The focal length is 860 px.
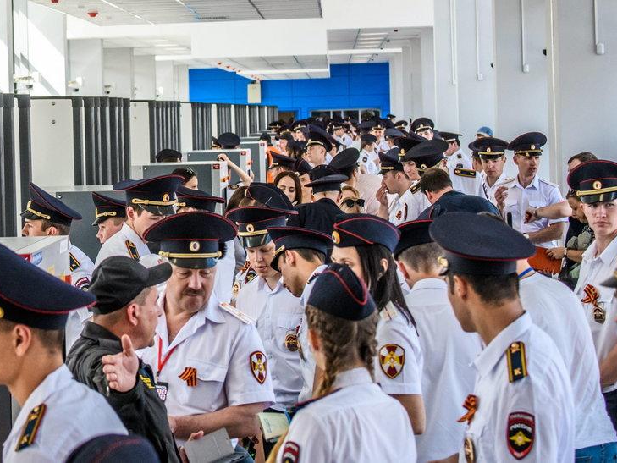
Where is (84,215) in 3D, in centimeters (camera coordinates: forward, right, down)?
(574, -150, -11)

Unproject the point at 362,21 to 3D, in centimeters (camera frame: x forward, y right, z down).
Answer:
(1779, 112, -435)

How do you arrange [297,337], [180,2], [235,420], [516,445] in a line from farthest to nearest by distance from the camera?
[180,2]
[297,337]
[235,420]
[516,445]

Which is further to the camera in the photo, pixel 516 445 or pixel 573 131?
pixel 573 131

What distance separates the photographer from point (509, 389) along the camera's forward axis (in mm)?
2213

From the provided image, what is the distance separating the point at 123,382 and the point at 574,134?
6029 millimetres

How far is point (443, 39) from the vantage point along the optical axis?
1729 cm

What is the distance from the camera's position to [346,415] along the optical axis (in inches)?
79.0

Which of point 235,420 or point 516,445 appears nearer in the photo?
point 516,445

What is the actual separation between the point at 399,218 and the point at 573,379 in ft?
12.7

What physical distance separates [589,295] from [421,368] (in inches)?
55.6

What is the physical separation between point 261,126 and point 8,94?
2051cm

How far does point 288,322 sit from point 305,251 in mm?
323

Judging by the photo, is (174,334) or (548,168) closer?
(174,334)

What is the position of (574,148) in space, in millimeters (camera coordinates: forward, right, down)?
(7443, 2302, -719)

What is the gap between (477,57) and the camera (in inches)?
604

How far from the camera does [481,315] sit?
7.66ft

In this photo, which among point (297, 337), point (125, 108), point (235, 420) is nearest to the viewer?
point (235, 420)

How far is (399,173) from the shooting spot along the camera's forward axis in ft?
23.7

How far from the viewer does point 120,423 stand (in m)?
1.87

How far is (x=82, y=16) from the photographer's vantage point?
1076 cm

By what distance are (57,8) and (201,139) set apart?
313cm

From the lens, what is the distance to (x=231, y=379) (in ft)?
9.87
